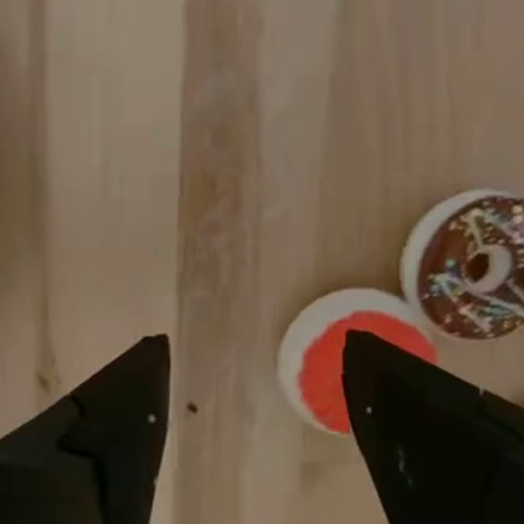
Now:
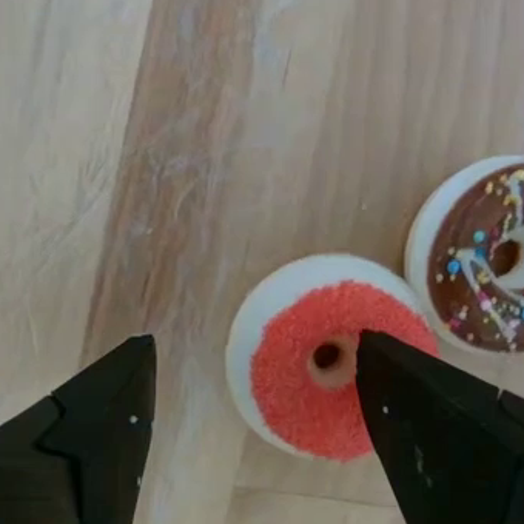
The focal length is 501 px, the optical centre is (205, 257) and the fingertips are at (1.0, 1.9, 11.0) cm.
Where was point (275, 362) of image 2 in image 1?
[315, 374]
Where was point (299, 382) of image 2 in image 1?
[335, 387]
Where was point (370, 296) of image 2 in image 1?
[374, 321]
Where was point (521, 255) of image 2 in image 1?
[490, 262]
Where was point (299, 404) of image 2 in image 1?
[337, 402]
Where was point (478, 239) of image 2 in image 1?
[450, 265]
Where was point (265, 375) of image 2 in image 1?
[309, 384]
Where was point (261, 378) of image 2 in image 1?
[306, 386]
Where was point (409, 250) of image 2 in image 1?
[402, 271]
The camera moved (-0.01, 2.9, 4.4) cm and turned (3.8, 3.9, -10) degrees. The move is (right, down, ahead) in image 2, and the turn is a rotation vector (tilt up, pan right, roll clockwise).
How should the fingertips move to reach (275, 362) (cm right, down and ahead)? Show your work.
Same point in image 1: (315, 374)
Lens distortion: small
Corrected for the turn = (315, 374) rotated by (-3.8, -3.9, 10) degrees = (257, 423)
Parallax in y = 423 − 362 = 61 px
Pixels from centre = 423 − 257 = 166 px
Depth = (focal length × move down − pixels from centre × move ahead) ÷ parallax = (501 × 2.9 − 166 × 4.4) ÷ 61 = (1452.9 − 730.4) ÷ 61 = 722.5 ÷ 61 = 11.8 cm
Right of the camera = (x − centre x) × depth ÷ focal length = (275 − 205) × 11.8 ÷ 501 = 1.6 cm
Down from the camera = (y − centre y) × depth ÷ focal length = (362 − 257) × 11.8 ÷ 501 = 2.5 cm
From the fingertips = (right, down, depth) − fingertips = (1.6, 2.5, 11.8) − (1.0, 1.9, 11.0) = (0.6, 0.6, 0.8) cm
Is that point where the fingertips would close? maybe
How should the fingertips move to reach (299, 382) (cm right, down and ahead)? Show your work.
Same point in image 1: (335, 387)
Lens distortion: small
Corrected for the turn = (335, 387) rotated by (-3.8, -3.9, 10) degrees = (274, 439)
Parallax in y = 439 − 382 = 57 px
Pixels from centre = 439 − 257 = 182 px
Depth = (focal length × move down − pixels from centre × move ahead) ÷ parallax = (501 × 2.9 − 182 × 4.4) ÷ 57 = (1452.9 − 800.8) ÷ 57 = 652.1 ÷ 57 = 11.4 cm
Right of the camera = (x − centre x) × depth ÷ focal length = (299 − 205) × 11.4 ÷ 501 = 2.1 cm
Down from the camera = (y − centre y) × depth ÷ focal length = (382 − 257) × 11.4 ÷ 501 = 2.8 cm
From the fingertips = (right, down, depth) − fingertips = (2.1, 2.8, 11.4) − (1.0, 1.9, 11.0) = (1.1, 0.9, 0.4) cm
Is that point where the fingertips would close? maybe
